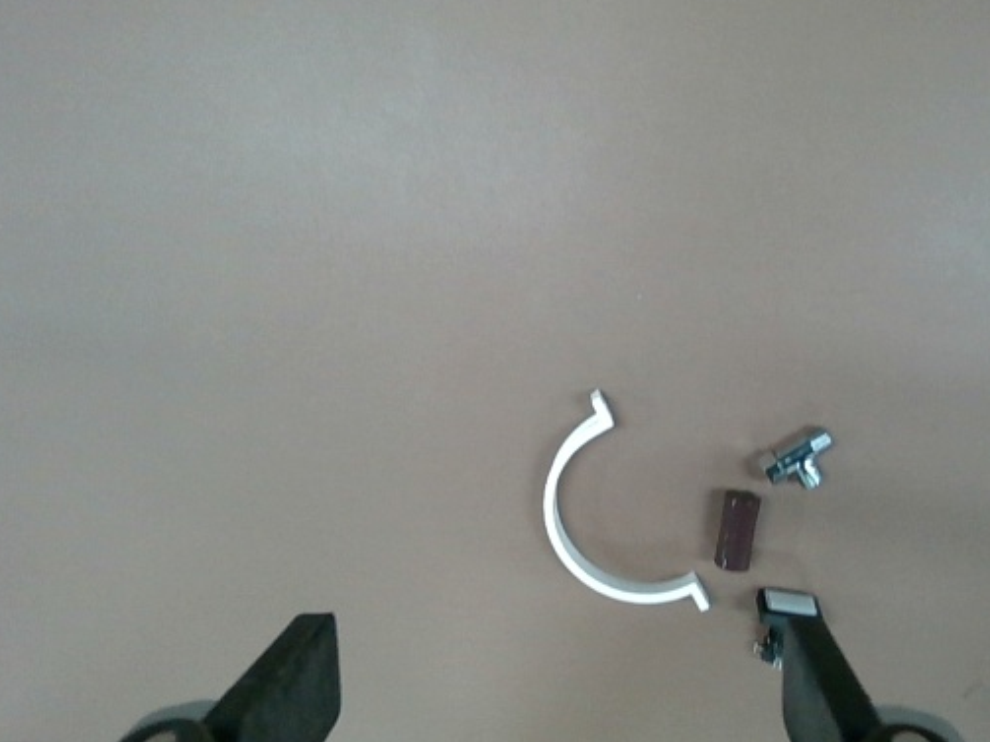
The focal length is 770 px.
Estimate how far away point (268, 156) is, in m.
0.602
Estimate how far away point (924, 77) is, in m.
0.570
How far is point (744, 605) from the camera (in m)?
0.647
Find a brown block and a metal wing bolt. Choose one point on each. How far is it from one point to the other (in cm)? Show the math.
Brown block: at (737, 524), depth ≈ 61.1 cm
Metal wing bolt: at (798, 457), depth ≈ 60.4 cm
Difference in the image plane ≈ 7.2 cm
Depth difference = 61.1 − 60.4 = 0.7 cm
Straight-line distance = √(difference in the image plane² + depth difference²) = √(7.2² + 0.7²) = 7.2 cm
